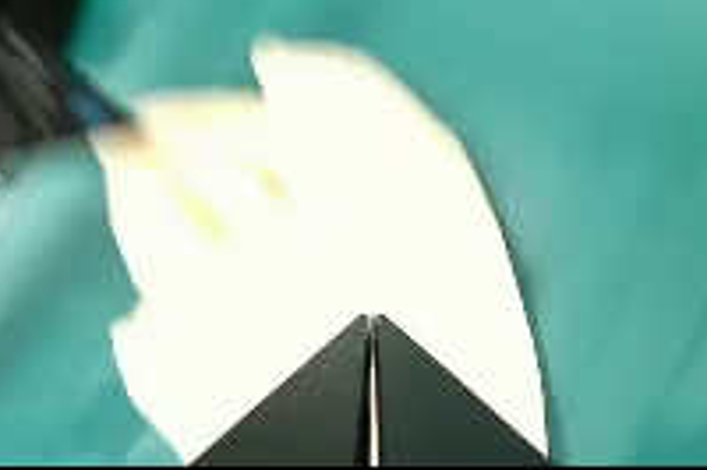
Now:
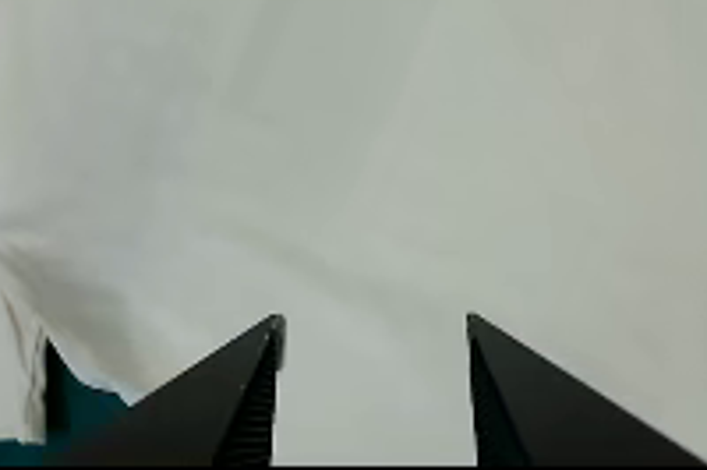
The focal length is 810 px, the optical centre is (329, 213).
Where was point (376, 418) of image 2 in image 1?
out of view
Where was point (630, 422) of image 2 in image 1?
on the gripper
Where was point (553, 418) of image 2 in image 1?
on the gripper
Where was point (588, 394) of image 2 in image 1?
on the gripper
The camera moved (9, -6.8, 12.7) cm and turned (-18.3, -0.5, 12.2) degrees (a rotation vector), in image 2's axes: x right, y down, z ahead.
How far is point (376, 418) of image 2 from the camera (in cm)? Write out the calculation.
In image 1: out of view, so can't triangulate
Depth: about 39.7 cm
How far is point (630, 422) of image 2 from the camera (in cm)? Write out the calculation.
In image 1: it moves with the camera, so can't triangulate
Depth: about 11.4 cm
